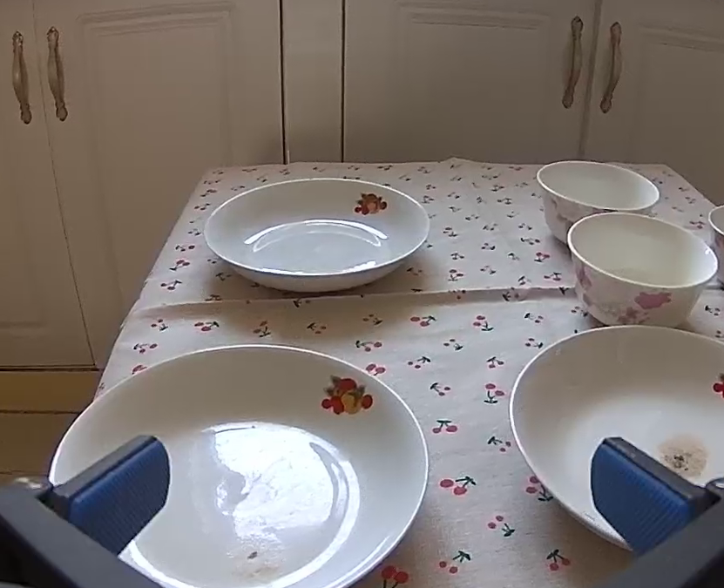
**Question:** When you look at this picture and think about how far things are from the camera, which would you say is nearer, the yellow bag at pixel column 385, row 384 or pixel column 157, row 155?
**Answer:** Yellow bag not visible

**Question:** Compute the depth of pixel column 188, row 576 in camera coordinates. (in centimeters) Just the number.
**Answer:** 26.4

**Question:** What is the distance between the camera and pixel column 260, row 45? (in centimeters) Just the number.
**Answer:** 86.2

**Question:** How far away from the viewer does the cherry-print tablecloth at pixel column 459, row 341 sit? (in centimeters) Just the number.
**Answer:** 42.7

